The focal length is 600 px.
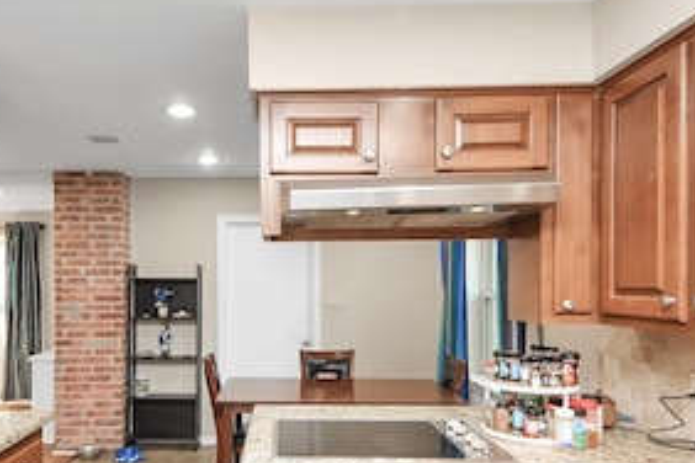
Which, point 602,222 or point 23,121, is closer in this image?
point 602,222

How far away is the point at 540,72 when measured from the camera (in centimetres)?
222

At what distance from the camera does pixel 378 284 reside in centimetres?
520

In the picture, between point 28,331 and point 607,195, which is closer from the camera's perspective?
point 607,195

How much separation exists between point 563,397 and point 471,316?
7.85ft

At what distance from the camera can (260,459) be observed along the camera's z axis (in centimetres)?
175

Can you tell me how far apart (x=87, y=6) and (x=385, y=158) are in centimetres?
115

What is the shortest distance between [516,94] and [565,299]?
0.73m

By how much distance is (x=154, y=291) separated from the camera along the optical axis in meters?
5.04

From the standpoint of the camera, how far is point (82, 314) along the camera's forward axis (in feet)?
15.3

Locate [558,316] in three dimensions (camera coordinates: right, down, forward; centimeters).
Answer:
(71, 31, 218)

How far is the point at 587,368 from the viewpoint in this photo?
265 cm

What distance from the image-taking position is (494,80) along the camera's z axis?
7.22 ft

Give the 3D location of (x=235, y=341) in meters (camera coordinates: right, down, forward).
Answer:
(-1.02, 0.98, 5.13)

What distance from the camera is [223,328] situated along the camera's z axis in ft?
16.8

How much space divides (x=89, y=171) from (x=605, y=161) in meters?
3.98

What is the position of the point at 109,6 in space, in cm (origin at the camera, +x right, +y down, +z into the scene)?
(-82, -76, 201)

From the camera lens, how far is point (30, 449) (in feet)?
6.82

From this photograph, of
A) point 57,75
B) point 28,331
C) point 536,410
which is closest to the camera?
point 536,410

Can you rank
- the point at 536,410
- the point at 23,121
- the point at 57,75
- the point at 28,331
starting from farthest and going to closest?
the point at 28,331, the point at 23,121, the point at 57,75, the point at 536,410

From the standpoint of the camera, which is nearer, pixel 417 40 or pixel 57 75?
pixel 417 40

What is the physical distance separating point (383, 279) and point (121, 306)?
7.31 feet

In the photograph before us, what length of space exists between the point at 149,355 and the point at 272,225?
11.0 ft
